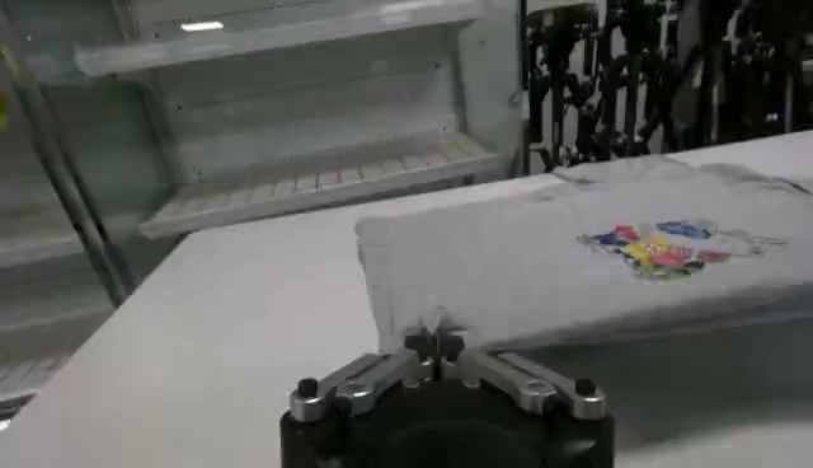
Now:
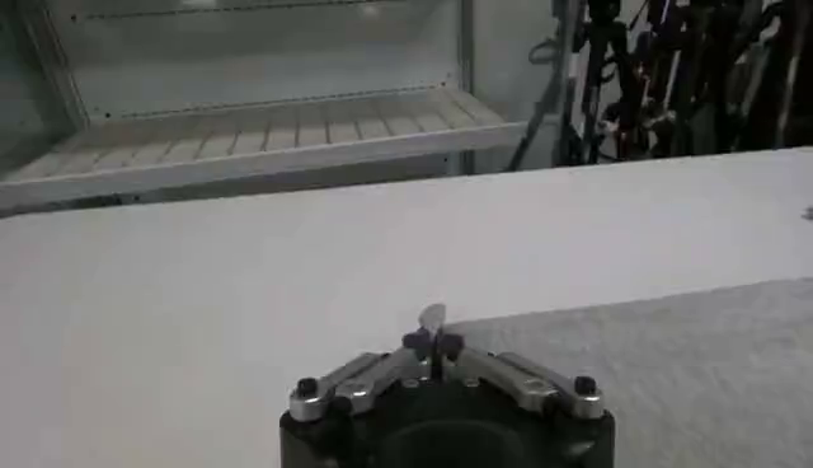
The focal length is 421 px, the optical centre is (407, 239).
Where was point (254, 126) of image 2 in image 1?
[308, 171]
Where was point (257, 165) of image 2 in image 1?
[314, 198]
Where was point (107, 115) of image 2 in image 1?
[199, 173]
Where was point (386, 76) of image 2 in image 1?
[400, 127]
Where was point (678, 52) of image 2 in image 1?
[622, 90]
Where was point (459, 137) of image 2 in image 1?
[454, 168]
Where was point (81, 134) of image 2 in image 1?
[186, 187]
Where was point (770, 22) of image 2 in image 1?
[695, 61]
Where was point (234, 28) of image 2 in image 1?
[287, 103]
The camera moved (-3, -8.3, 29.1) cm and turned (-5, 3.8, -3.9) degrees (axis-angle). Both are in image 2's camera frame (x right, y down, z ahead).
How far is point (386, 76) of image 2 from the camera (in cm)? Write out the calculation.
In image 1: (400, 127)
Lens distortion: small
Without the rotation = (400, 127) rotated by (5, -3.8, 3.9) degrees = (381, 85)
Parallax in y = 85 - 76 = 9 px, too small to triangulate
Depth by eye ≈ 106.4 cm
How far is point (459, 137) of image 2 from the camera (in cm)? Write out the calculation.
In image 1: (454, 168)
Lens distortion: small
Without the rotation = (454, 168) rotated by (5, -3.8, 3.9) degrees = (433, 133)
Parallax in x = 433 - 459 = -26 px
Pixels from centre = 433 - 407 = 26 px
Depth = (focal length × move right - pixels from centre × move ahead) / parallax = (421 × (-3) - 26 × 29.1) / (-26) = (-1263 - 756.6) / (-26) = -2019.6 / (-26) = 77.7 cm
